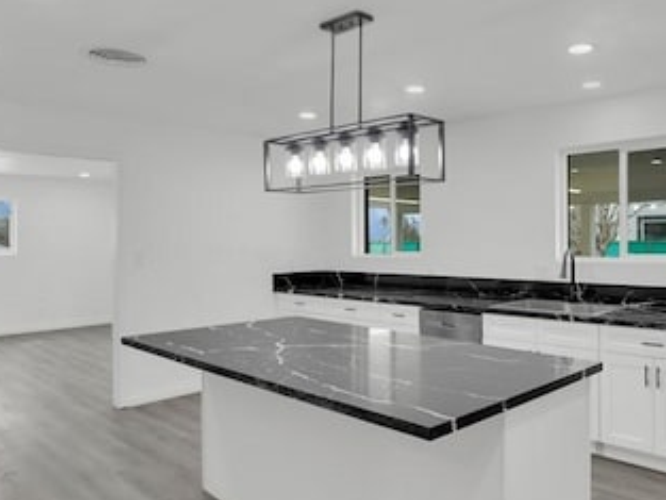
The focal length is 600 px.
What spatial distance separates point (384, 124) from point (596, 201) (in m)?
2.53

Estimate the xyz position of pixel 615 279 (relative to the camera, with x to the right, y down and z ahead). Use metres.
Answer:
(2.07, 0.22, 4.09)

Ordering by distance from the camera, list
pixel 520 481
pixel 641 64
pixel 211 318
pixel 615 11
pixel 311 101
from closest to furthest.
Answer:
pixel 520 481
pixel 615 11
pixel 641 64
pixel 311 101
pixel 211 318

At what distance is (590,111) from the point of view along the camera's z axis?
4.19 metres

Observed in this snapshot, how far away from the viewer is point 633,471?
3346 mm

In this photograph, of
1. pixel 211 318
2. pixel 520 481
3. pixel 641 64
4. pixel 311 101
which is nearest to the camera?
pixel 520 481

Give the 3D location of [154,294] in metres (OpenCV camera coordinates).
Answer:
(-1.47, 0.39, 5.60)

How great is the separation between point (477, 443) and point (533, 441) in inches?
8.2

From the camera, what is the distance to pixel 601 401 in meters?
3.52

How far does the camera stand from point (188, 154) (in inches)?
229

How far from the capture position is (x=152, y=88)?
441cm

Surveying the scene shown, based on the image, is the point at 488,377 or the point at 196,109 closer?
the point at 488,377

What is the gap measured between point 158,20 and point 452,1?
1407mm

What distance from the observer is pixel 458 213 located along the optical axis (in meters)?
5.16

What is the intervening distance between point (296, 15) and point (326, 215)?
3.79 metres

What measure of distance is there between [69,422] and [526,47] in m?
4.23

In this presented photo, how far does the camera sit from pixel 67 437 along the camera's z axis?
4.61 meters

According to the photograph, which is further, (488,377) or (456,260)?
(456,260)

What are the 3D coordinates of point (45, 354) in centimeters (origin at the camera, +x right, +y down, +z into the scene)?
(-327, 123, 790)

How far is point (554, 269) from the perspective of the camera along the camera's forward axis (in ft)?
14.6

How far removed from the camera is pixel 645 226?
13.2ft

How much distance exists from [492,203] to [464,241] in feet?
1.43
